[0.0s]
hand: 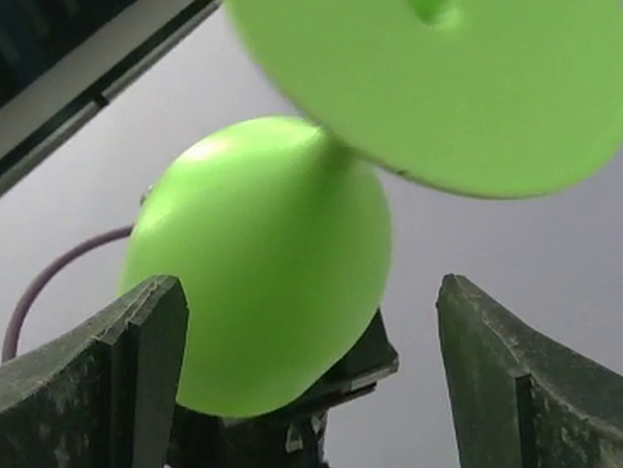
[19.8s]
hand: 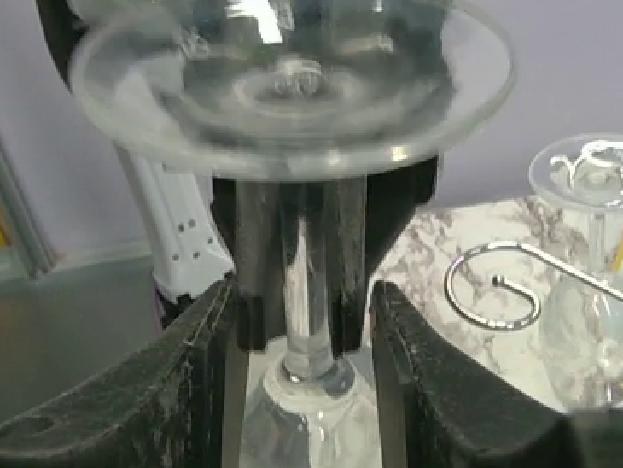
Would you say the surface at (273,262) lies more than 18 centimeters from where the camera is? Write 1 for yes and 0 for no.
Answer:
0
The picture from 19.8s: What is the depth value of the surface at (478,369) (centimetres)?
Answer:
9.3 centimeters.
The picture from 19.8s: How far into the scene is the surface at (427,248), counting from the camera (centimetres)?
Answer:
86.0 centimeters.
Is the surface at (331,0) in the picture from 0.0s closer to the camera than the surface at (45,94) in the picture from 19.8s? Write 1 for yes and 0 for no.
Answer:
1
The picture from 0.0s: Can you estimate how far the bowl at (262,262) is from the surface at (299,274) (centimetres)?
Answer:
1.0 centimeters.
